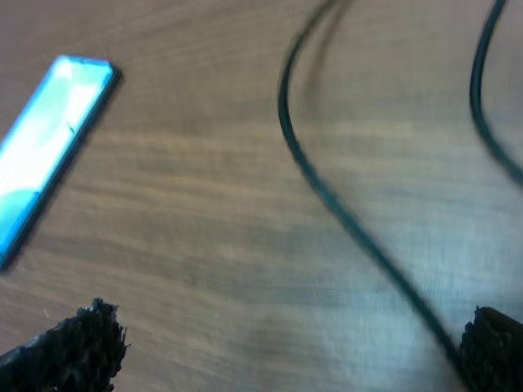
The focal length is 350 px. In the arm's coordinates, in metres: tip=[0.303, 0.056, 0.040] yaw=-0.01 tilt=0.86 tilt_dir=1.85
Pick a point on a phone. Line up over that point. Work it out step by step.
Phone: at (14, 185)
Where the gripper would land: (342, 329)
Offset right in the picture ≈ -0.224 m
Offset up in the picture ≈ 0.091 m
Picture right, in the arm's axes = (cos(yaw), sin(yaw)) = (cos(-0.01), sin(-0.01)) = (1.000, -0.010)
Picture up, in the arm's axes = (-sin(yaw), cos(yaw)) = (0.010, 1.000)
Move = offset right · picture right + offset up · picture up = -0.224 · (1.000, -0.010) + 0.091 · (0.010, 1.000) = (-0.223, 0.093) m
Target = tip + move = (0.303, 0.056) + (-0.223, 0.093) = (0.080, 0.149) m
Distance to move = √((-0.223)² + 0.093²) = 0.242 m
Lined up before the move (within 0.02 m)? 0.242 ≥ 0.02, so no
